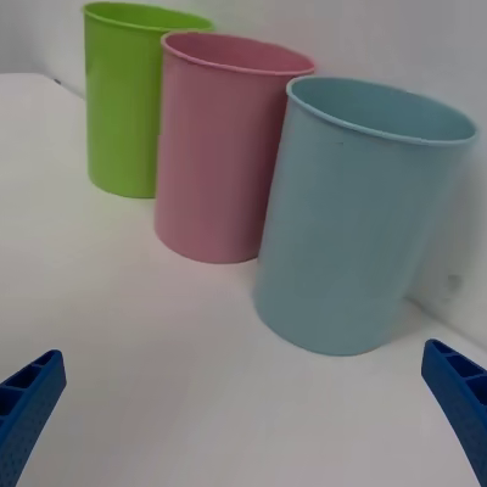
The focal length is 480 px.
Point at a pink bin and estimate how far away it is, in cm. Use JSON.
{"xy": [224, 154], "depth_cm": 47.7}
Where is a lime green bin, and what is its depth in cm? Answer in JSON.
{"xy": [136, 99], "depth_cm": 57.5}
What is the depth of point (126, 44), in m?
0.542
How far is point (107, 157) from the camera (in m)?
0.626
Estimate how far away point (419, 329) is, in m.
0.507
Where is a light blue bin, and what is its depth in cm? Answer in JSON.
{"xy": [360, 222], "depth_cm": 37.5}
